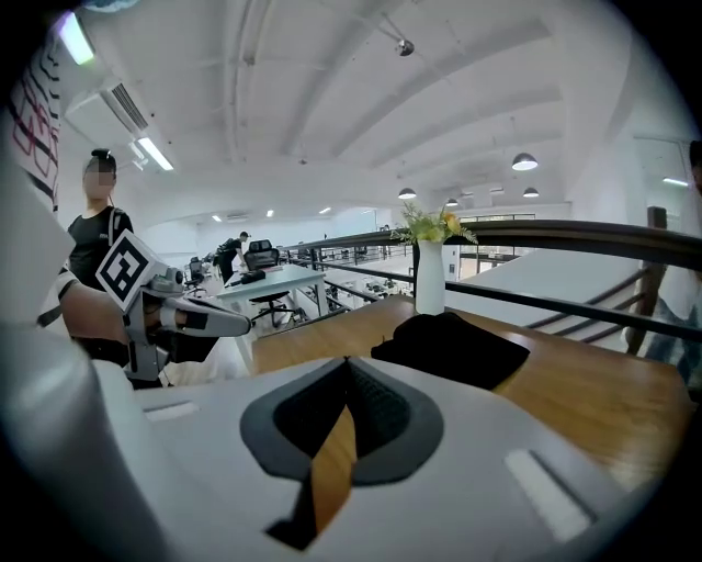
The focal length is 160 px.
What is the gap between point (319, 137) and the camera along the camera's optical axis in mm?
3101

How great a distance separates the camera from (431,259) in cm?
47.8

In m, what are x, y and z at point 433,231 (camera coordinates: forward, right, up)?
(0.443, 0.250, 0.130)

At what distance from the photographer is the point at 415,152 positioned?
3601mm

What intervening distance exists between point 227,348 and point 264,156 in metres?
4.270

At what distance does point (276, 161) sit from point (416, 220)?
4.531m

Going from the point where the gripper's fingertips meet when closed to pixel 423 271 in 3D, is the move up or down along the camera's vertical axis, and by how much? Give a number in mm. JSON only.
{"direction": "up", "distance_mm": 66}

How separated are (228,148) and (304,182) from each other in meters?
2.031

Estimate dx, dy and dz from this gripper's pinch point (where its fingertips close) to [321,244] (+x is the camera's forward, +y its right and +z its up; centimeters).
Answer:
(146.4, -24.0, 35.7)

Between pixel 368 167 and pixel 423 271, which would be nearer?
pixel 423 271

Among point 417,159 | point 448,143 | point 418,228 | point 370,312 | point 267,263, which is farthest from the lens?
point 417,159

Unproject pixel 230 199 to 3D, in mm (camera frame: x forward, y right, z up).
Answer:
(3429, -2905, 1906)

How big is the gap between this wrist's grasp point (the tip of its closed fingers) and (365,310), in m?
0.513

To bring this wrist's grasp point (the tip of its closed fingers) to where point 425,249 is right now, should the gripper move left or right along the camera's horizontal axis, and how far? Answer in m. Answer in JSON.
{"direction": "right", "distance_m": 0.246}

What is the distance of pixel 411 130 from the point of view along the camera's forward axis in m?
2.869

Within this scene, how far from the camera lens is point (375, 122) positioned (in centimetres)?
272.5

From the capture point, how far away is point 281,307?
2494 mm

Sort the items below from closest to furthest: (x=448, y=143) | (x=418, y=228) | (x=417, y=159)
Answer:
(x=418, y=228), (x=448, y=143), (x=417, y=159)

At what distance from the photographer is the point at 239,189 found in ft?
11.272

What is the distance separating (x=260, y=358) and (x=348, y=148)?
4.712m

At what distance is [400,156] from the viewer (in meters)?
3.864

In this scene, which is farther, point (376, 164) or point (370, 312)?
point (376, 164)

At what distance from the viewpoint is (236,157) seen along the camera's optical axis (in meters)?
2.924

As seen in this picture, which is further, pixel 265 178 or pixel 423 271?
pixel 265 178

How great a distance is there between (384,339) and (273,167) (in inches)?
184.87

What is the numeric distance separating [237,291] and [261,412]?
48.63 inches

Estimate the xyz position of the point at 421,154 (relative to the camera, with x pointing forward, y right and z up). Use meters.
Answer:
(3.644, 1.979, 3.247)
